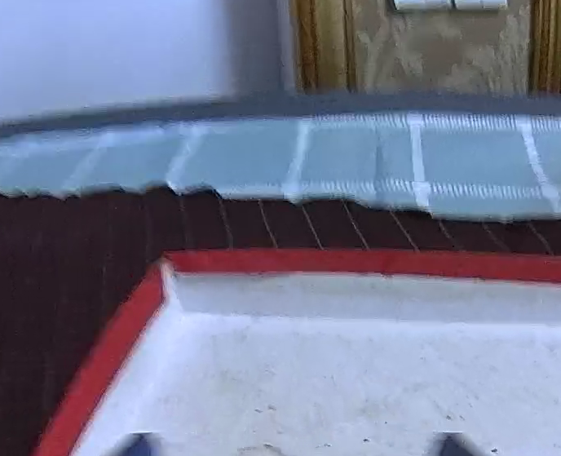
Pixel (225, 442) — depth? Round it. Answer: 23 cm
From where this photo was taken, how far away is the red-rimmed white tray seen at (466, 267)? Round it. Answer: 27 cm
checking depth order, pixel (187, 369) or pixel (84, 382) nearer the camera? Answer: pixel (84, 382)
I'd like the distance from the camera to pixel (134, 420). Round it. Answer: 24 cm
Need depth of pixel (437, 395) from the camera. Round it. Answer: 24 cm
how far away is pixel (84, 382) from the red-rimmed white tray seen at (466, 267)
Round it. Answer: 17 cm
